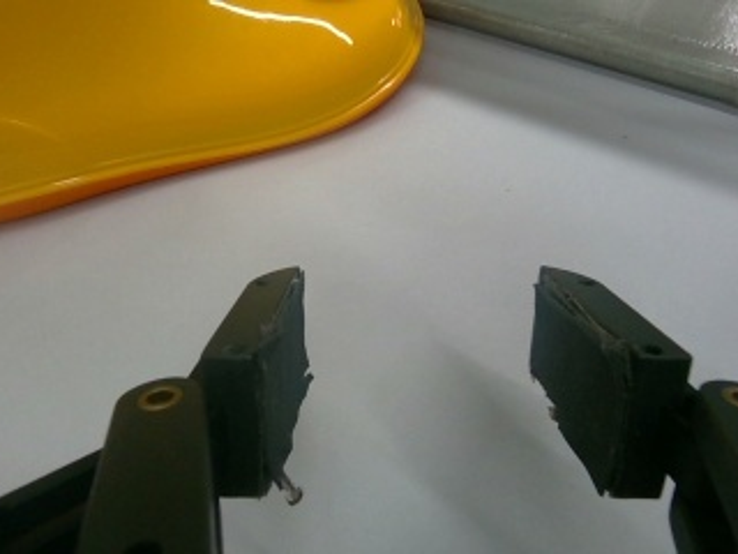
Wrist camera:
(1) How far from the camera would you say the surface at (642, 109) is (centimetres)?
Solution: It's 18 centimetres away.
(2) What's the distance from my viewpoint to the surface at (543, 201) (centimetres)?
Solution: Depth: 16 centimetres.
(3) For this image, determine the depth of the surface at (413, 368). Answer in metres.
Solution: Estimated at 0.13 metres.
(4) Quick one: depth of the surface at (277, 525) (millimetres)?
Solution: Roughly 114 millimetres.
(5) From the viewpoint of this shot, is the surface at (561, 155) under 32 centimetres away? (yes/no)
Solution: Yes
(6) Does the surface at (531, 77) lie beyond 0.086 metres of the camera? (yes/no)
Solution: Yes
